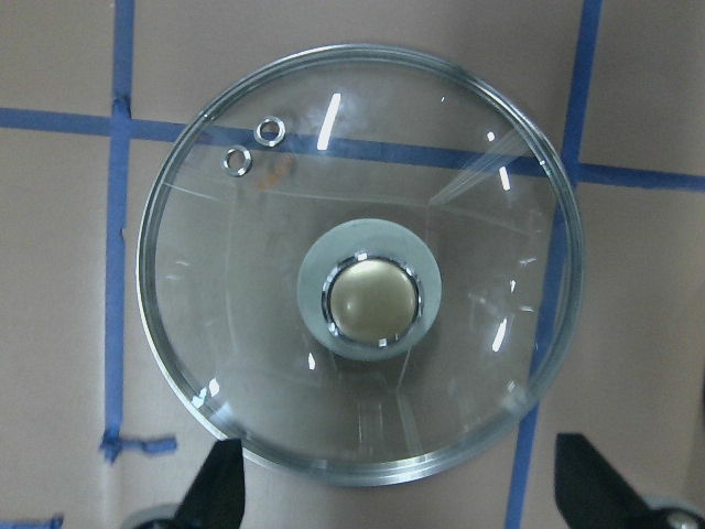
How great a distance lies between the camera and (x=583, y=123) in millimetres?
270

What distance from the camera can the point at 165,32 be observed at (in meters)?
0.256

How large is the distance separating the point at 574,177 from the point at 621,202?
30 millimetres

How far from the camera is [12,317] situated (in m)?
0.275

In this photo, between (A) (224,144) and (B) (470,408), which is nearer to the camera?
(A) (224,144)

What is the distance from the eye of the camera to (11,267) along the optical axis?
0.271m

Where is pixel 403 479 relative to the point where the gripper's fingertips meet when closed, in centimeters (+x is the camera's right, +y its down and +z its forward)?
(1.5, 6.7, 13.6)

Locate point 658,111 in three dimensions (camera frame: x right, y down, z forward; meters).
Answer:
(0.160, -0.081, 0.270)

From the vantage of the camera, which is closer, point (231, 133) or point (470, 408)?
point (231, 133)

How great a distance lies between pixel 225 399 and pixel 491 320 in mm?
156

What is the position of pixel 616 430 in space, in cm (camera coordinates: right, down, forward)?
(15.1, 9.7, 29.7)

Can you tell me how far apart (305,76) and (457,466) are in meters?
0.233

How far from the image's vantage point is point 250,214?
0.889 feet

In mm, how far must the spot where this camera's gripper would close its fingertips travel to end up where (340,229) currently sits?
109

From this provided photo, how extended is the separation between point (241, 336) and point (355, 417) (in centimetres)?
7.9

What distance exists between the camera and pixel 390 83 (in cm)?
26.3

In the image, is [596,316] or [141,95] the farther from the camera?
[596,316]

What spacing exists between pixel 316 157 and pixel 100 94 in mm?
114

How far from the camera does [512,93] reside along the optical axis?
26.6cm

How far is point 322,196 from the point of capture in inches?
10.67

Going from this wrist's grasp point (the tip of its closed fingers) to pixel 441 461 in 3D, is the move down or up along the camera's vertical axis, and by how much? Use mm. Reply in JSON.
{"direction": "down", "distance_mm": 56}

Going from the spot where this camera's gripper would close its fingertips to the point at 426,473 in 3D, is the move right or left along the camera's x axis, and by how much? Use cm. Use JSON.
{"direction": "right", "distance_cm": 2.9}

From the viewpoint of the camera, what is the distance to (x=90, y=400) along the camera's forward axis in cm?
28.3

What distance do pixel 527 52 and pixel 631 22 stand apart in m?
0.056

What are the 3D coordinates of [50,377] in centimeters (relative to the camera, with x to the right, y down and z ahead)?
(-17.0, 6.3, 28.1)
